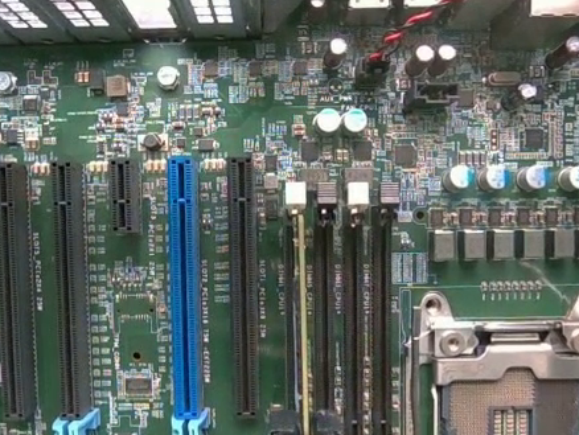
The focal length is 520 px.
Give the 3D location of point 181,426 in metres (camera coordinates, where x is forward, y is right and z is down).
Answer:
(0.168, -0.036, 0.070)

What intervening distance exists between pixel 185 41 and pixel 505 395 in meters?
0.169

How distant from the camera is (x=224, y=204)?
0.185 meters

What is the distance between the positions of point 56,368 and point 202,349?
0.054 metres

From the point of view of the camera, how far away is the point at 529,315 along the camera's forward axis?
0.187 m

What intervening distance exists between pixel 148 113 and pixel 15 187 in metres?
0.052

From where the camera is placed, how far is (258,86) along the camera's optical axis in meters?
0.187

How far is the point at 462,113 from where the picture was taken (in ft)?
0.618

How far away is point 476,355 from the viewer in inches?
7.17

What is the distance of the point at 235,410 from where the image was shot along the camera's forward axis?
177 millimetres

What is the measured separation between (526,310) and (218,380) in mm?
113

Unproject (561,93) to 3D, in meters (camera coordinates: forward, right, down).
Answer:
(0.190, 0.096, -0.043)

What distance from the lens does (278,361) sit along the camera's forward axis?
0.601 feet

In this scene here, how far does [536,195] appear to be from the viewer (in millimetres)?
188

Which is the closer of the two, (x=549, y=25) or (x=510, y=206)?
(x=549, y=25)
